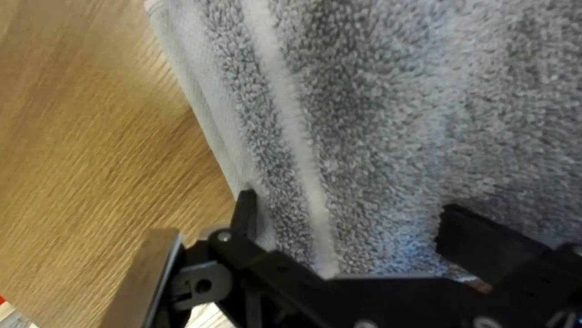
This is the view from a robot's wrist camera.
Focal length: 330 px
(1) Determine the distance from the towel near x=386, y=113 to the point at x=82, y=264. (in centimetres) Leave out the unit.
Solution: 19.4
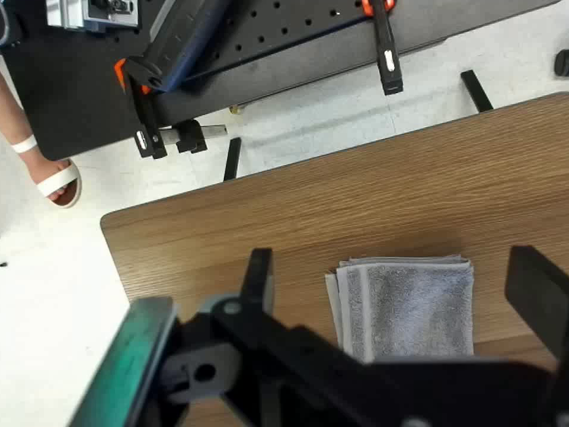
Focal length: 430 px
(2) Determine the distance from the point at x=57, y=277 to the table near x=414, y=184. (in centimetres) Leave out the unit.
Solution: 143.0
